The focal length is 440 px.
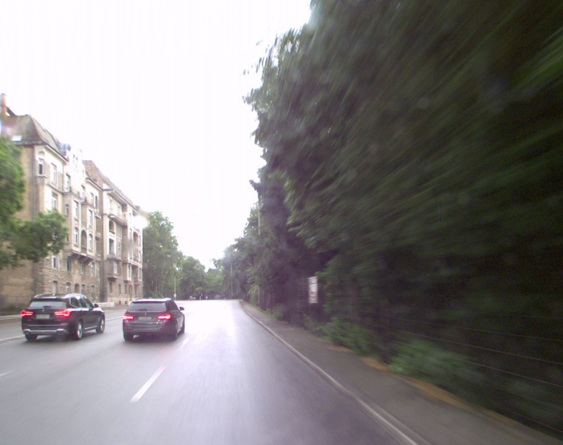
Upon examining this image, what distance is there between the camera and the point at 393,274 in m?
6.12

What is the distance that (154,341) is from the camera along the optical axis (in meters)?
13.1

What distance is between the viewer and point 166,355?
10.6m

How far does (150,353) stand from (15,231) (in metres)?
27.6

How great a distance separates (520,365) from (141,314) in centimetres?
1001

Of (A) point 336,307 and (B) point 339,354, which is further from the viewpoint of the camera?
(A) point 336,307

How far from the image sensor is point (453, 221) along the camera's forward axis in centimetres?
416

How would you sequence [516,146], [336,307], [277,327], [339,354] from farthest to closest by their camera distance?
1. [277,327]
2. [336,307]
3. [339,354]
4. [516,146]

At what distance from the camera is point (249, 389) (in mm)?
6649

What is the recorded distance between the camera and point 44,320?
12889 millimetres

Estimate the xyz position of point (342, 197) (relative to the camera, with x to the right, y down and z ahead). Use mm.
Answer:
(972, -363, 7760)

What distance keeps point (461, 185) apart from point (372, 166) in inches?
69.5

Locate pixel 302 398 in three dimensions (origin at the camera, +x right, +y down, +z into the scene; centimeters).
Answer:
(29, 251, 614)

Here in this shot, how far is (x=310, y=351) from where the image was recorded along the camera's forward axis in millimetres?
10139

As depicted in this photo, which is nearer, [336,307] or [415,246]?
[415,246]

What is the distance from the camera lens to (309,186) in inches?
423

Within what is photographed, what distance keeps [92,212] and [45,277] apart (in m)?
16.1

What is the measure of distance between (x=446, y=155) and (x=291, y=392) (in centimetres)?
403

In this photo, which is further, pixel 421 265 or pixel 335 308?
pixel 335 308

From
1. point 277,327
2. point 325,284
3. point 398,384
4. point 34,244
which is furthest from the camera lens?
point 34,244

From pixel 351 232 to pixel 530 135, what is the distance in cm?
360

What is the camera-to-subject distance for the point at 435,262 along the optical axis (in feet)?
16.8

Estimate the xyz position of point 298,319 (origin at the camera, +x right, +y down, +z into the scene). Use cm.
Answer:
(61, 397, 1787)
